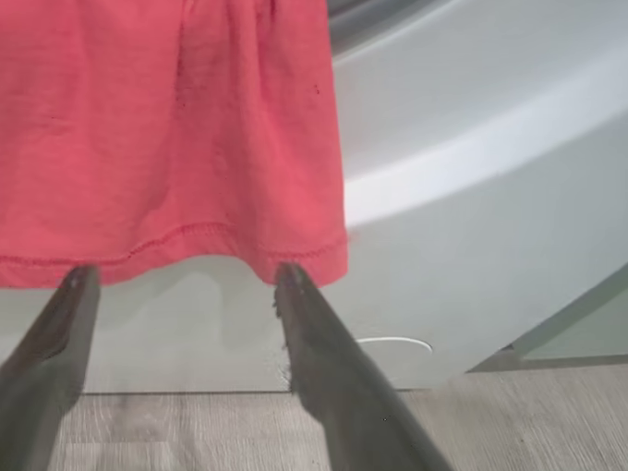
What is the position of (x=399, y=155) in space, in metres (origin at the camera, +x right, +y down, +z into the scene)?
(0.035, -0.034, 0.206)

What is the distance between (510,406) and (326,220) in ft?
1.378

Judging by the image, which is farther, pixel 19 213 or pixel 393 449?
pixel 19 213

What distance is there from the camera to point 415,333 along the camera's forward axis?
335mm

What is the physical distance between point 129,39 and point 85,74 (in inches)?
0.71

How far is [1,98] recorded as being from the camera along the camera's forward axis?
0.124m

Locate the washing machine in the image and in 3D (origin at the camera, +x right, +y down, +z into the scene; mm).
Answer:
(537, 134), at (85, -40, 200)

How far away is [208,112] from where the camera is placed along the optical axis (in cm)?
15.0

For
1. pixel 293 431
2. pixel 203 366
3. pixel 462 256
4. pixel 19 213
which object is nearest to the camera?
pixel 19 213

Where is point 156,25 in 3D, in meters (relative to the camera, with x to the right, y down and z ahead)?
(-0.047, -0.065, 0.131)

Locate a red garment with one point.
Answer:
[74, 89]

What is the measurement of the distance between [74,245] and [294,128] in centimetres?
9.3

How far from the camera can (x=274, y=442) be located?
40.3 centimetres

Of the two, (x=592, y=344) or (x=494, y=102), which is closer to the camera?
(x=494, y=102)

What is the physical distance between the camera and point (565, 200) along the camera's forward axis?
0.763 feet

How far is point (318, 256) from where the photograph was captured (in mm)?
176

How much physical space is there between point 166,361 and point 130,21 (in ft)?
0.797

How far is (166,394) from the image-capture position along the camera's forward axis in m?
0.394

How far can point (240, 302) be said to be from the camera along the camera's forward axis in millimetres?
256
